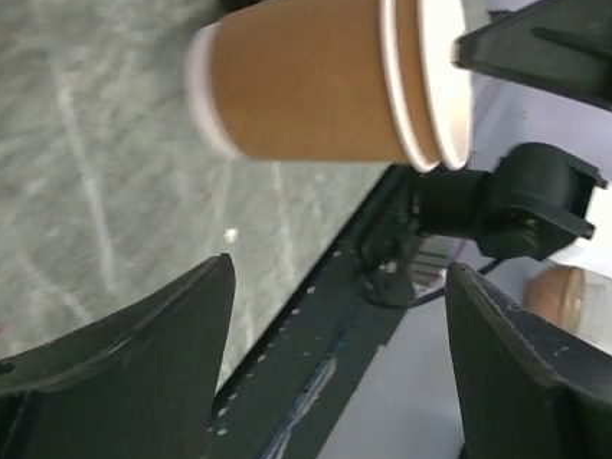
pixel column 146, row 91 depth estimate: 11.5 in
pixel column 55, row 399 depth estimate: 2.7 in
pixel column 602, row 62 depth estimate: 9.3 in
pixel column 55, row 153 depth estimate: 10.3 in
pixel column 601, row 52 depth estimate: 9.1 in
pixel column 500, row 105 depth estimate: 25.8 in
